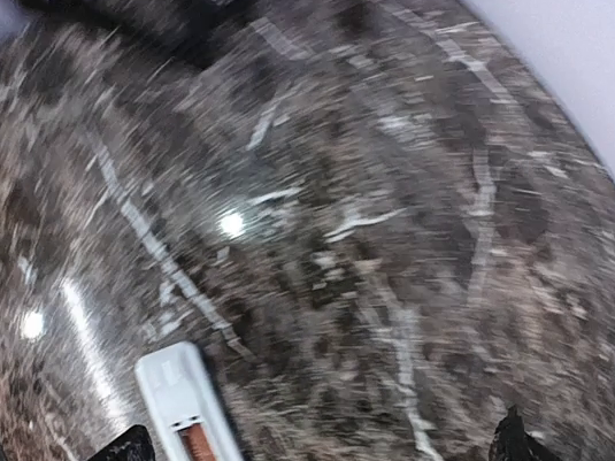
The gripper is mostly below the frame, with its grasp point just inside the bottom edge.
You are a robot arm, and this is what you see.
- Does the TCP fall short of the small whitish cover plate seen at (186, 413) after 0.08 m along its heading?
- yes
- lateral delta fingertips to the small whitish cover plate
- left 0.094 m
